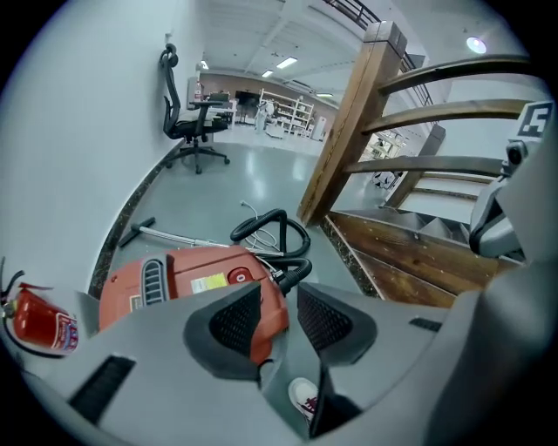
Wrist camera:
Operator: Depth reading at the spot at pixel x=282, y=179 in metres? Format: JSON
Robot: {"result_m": 1.47}
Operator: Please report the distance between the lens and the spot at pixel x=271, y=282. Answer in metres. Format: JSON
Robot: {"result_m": 0.20}
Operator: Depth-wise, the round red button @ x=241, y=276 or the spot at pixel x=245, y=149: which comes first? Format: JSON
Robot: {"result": "round red button @ x=241, y=276"}
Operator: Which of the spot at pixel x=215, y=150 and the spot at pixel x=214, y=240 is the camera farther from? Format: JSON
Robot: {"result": "spot at pixel x=215, y=150"}
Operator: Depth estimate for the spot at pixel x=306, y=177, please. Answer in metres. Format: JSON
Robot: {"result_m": 1.69}
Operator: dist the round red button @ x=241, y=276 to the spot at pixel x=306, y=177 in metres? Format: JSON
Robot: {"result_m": 1.71}
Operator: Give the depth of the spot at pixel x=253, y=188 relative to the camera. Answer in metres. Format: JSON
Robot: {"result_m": 1.16}
